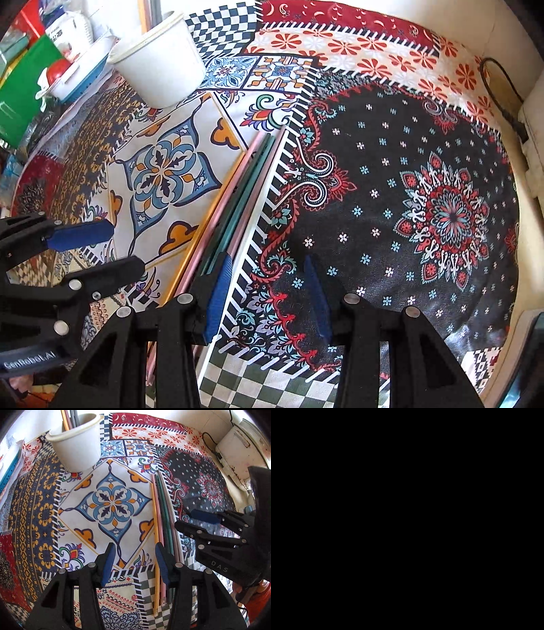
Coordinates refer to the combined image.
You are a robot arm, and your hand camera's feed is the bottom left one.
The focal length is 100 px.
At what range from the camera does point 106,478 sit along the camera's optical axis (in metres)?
0.17

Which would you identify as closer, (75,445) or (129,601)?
(75,445)

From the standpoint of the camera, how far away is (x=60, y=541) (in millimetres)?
128

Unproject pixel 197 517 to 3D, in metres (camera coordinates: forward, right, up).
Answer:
(0.165, 0.110, 0.002)

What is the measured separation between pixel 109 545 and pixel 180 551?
0.361 feet

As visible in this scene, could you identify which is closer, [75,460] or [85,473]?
[75,460]

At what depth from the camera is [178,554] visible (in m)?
0.15

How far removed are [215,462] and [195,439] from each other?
11.7 cm

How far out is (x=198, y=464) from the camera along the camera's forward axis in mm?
227

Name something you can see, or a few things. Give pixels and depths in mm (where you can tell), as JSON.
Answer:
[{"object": "white appliance", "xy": [237, 454]}, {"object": "white cup", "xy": [76, 442], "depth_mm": 96}, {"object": "patchwork-print tablecloth", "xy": [108, 501], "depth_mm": 157}]

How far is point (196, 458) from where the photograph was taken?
0.23 meters

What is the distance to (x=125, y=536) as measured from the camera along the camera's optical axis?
14.8cm

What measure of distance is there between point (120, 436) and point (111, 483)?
15.8cm

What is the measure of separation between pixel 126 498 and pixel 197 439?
1.260 ft

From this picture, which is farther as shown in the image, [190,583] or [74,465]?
[74,465]

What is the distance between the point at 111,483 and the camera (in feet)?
0.54

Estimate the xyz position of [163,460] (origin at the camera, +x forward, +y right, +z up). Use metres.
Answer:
(0.200, 0.061, 0.131)

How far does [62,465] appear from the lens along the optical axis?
0.16 meters
